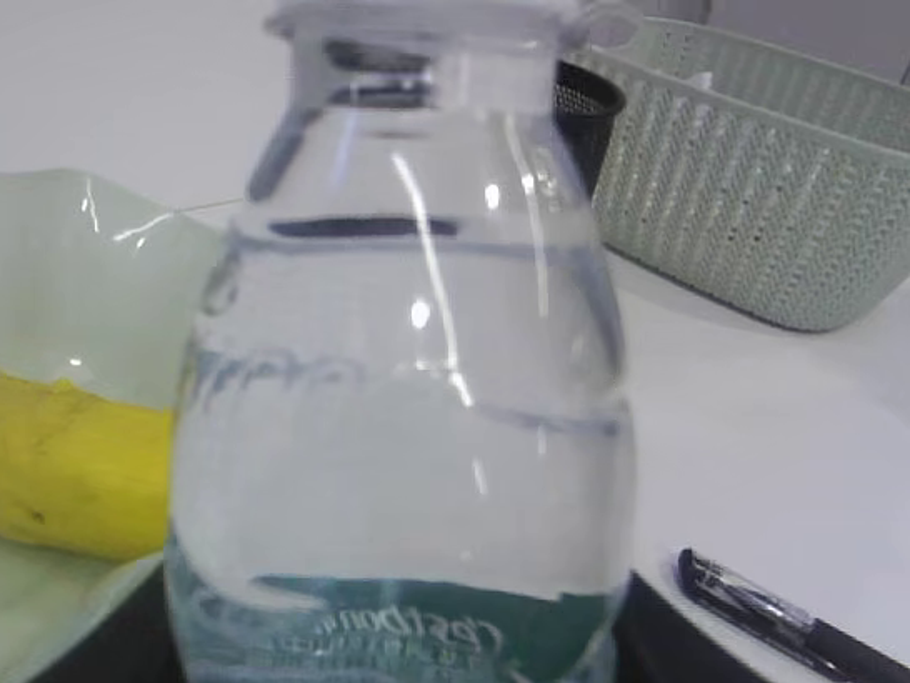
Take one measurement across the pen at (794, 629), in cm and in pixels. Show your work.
Actual span: about 1.3 cm
Edges: (783, 651), (805, 612)
Span in the image = sqrt((805 - 783)^2 + (651 - 612)^2) = 45 px
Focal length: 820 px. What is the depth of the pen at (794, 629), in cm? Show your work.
Distance from the camera = focal length * actual span / span in the image = 820 * 1.3 / 45 = 23.7 cm
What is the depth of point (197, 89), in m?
0.557
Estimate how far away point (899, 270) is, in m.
0.375
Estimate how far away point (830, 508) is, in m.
0.287
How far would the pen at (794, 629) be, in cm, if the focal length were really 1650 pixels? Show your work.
Distance from the camera = focal length * actual span / span in the image = 1650 * 1.3 / 45 = 47.7 cm
